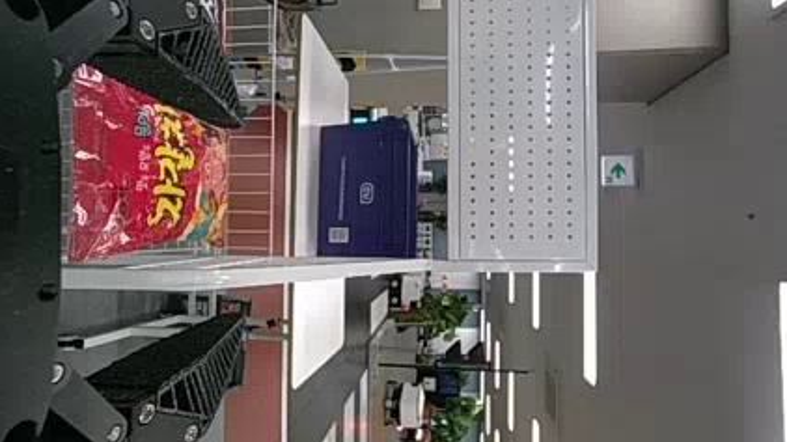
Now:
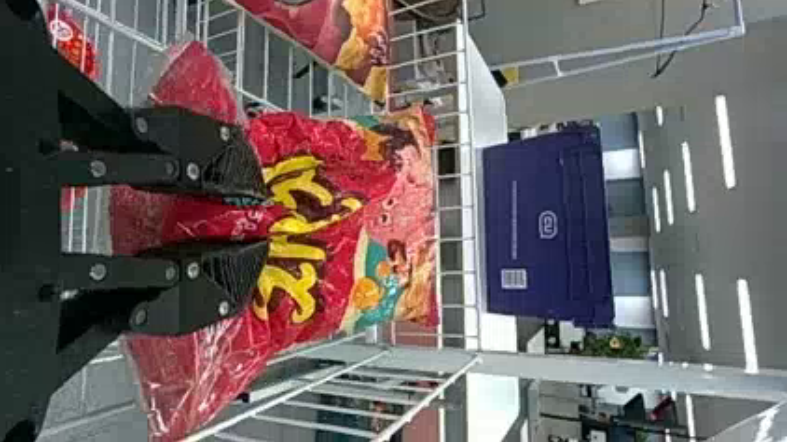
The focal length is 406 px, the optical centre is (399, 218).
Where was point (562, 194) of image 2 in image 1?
[379, 170]
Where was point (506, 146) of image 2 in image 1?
[340, 127]
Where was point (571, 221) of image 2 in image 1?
[384, 191]
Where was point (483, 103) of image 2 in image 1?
[325, 87]
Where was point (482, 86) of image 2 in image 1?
[324, 72]
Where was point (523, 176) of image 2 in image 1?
[351, 153]
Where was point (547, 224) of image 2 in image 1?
[366, 193]
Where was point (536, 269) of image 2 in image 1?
[356, 228]
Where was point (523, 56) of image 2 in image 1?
[368, 48]
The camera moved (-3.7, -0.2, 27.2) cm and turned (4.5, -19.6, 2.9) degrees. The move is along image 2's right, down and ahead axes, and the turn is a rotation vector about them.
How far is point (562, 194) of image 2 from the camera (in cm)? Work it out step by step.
Same point in image 1: (379, 170)
Lens distortion: small
Without the rotation = (379, 170) rotated by (-4.5, 19.6, -2.9) degrees = (519, 199)
Shift in x = 519 − 562 = -43 px
Pixels from centre = 519 − 399 = 120 px
Depth = (focal length × move right − pixels from centre × move ahead) ÷ shift = (406 × (-3.7) − 120 × 27.2) ÷ (-43) = (-1502.2 − 3264) ÷ (-43) = -4766.2 ÷ (-43) = 110.8 cm
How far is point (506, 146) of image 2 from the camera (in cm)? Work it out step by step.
Same point in image 1: (340, 127)
Lens distortion: small
Without the rotation = (340, 127) rotated by (-4.5, 19.6, -2.9) degrees = (476, 159)
Shift in x = 476 − 506 = -30 px
Pixels from centre = 476 − 399 = 77 px
Depth = (focal length × move right − pixels from centre × move ahead) ÷ shift = (406 × (-3.7) − 77 × 27.2) ÷ (-30) = (-1502.2 − 2094.4) ÷ (-30) = -3596.6 ÷ (-30) = 119.9 cm
